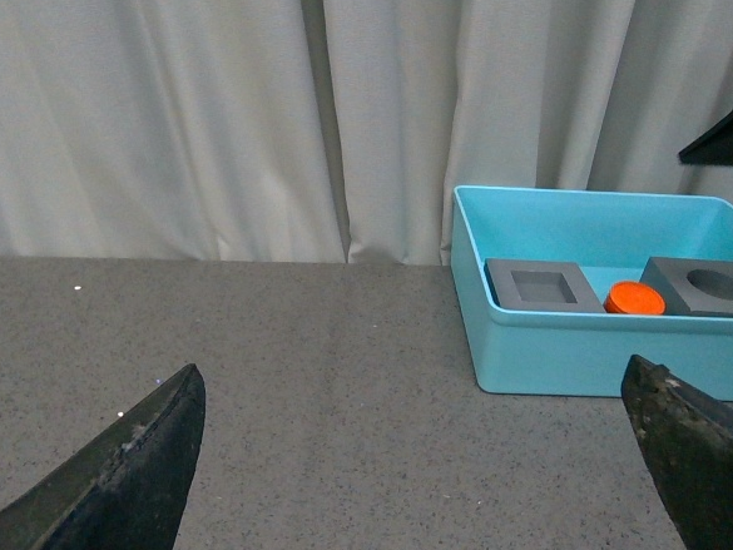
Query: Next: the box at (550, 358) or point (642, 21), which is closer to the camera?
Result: box at (550, 358)
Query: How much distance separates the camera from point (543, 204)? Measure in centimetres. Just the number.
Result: 59.8
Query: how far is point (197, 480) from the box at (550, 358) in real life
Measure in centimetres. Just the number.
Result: 29.9
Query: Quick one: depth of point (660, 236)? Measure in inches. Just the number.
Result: 24.4
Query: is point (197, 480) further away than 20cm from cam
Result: Yes.
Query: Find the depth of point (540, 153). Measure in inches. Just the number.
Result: 22.9
